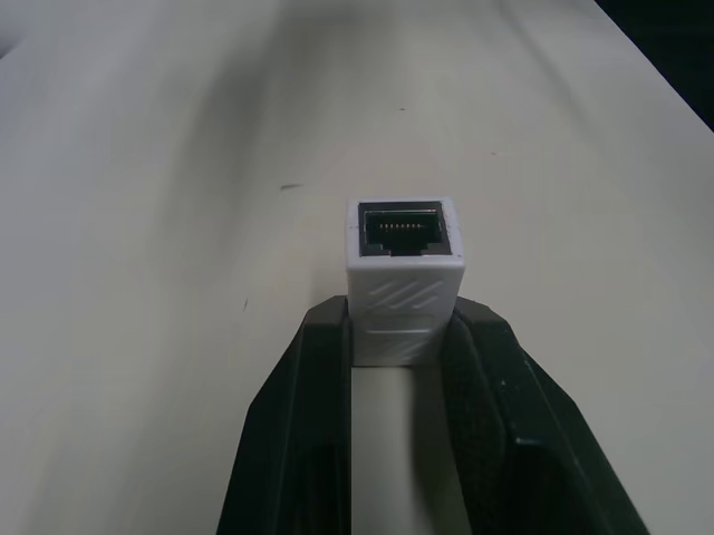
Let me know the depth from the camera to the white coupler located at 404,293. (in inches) Around 3.2 inches.
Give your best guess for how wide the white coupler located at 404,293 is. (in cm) Roughly 2.0 centimetres.
